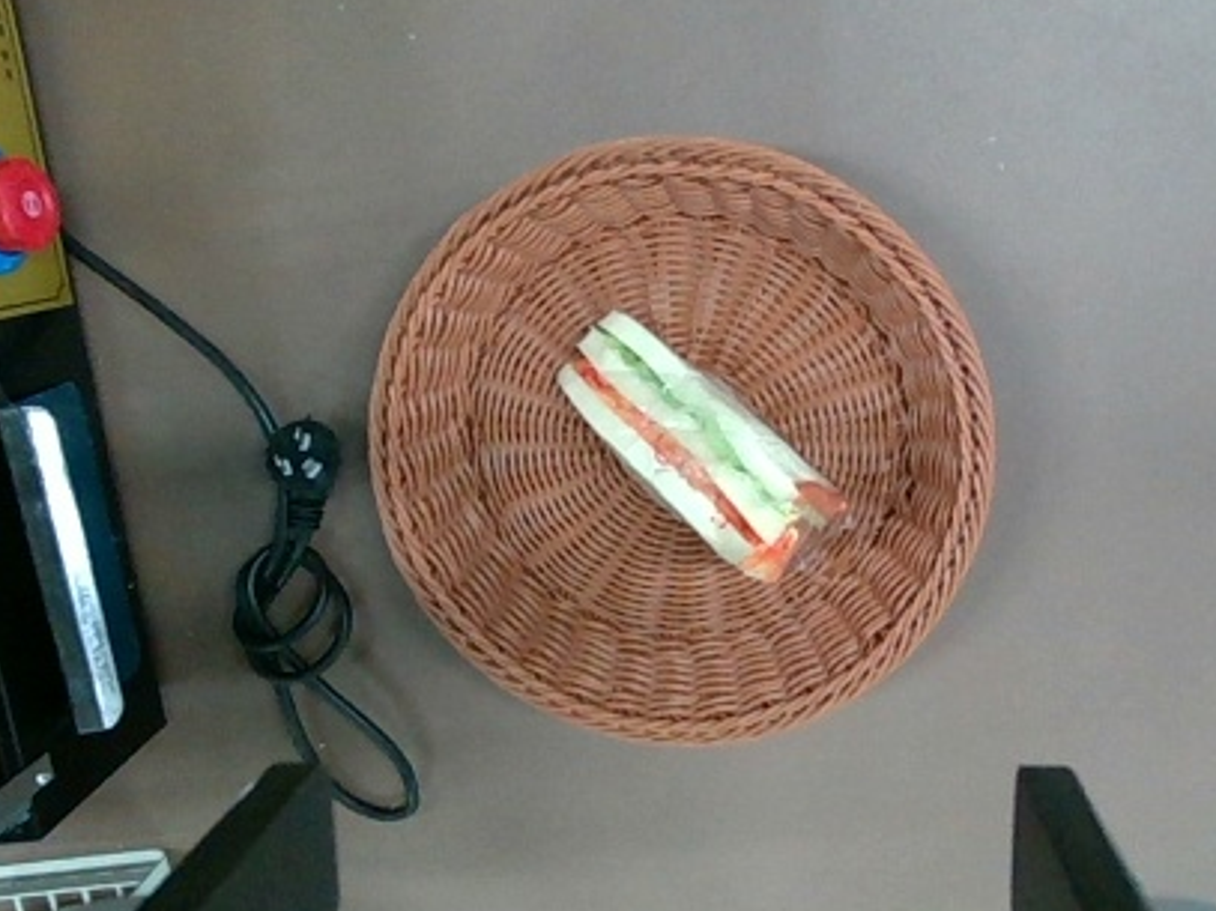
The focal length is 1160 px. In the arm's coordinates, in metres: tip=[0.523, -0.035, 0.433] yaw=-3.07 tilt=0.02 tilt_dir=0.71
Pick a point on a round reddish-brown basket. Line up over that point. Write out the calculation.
Round reddish-brown basket: at (778, 282)
Where the gripper would land: (756, 364)
Gap right in the image ~ 0.011 m
Gap up in the image ~ 0.041 m
Image right, in the arm's axes = (cos(yaw), sin(yaw)) = (cos(-3.07), sin(-3.07)) = (-0.997, -0.072)
Image up, in the arm's axes = (-sin(yaw), cos(yaw)) = (0.072, -0.997)
Move = gap right * image right + gap up * image up = 0.011 * (-0.997, -0.072) + 0.041 * (0.072, -0.997) = (-0.008, -0.042) m
Target = tip + move = (0.523, -0.035) + (-0.008, -0.042) = (0.515, -0.077) m
Distance to move = sqrt((-0.008)**2 + (-0.042)**2) = 0.043 m
Lined up already (within 0.02 m)? 0.043 >= 0.02, so no
